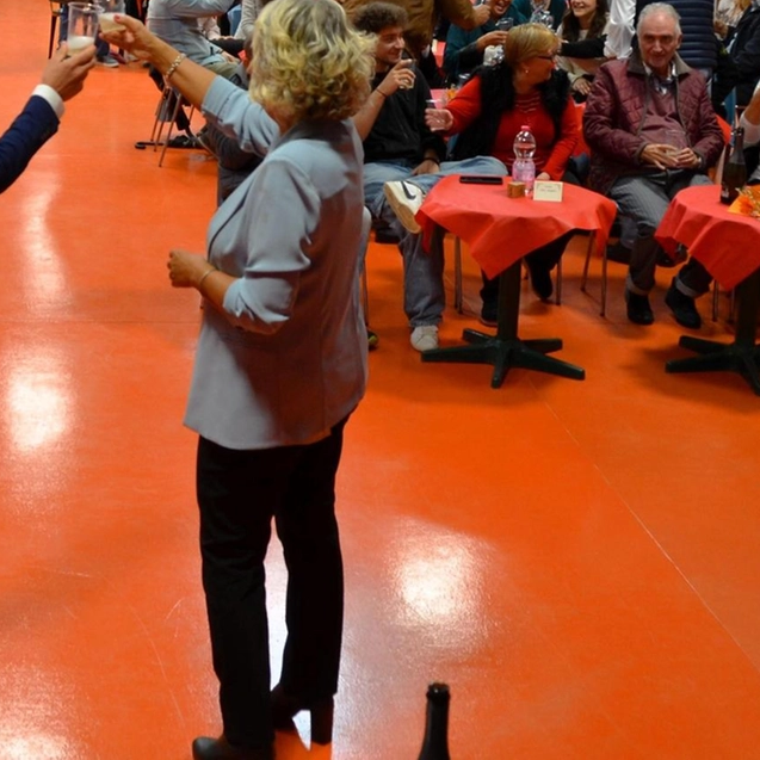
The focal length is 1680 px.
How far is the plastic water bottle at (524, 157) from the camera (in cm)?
596.5
